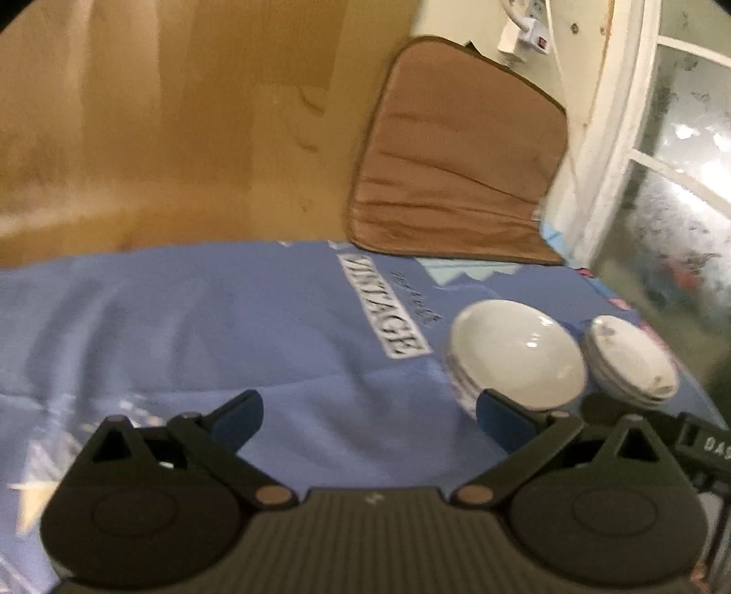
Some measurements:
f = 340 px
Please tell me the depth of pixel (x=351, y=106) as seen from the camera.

approximately 361 mm

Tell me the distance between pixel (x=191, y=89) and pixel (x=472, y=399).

approximately 410 mm

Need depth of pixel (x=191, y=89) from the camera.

approximately 281 mm

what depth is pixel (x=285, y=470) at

approximately 156 mm

